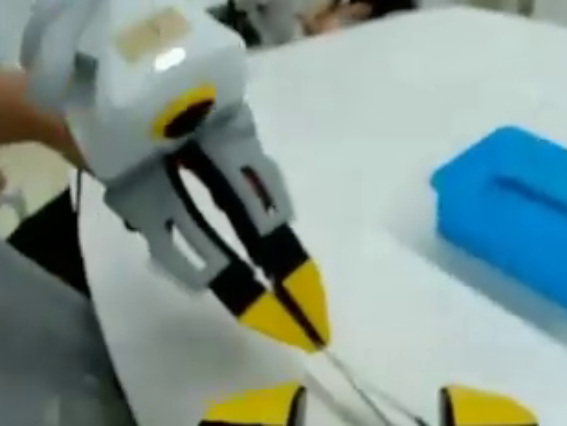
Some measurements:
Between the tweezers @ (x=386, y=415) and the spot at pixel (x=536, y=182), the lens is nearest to the tweezers @ (x=386, y=415).
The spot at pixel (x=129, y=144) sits 13 cm from the camera.
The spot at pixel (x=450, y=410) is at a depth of 9 cm.
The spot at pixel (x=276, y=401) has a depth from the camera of 9 cm.
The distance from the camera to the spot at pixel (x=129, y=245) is 37 cm.
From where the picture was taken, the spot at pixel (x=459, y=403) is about 8 cm away.
